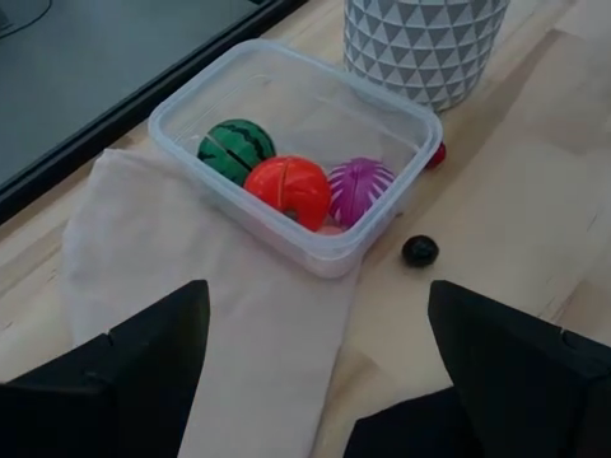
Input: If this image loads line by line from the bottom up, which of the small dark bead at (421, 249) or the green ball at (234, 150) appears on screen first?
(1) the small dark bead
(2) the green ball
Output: 1
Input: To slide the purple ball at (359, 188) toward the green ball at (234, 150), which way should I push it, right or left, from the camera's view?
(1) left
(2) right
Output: 1
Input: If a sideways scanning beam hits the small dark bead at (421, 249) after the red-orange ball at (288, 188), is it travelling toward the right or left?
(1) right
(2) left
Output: 1
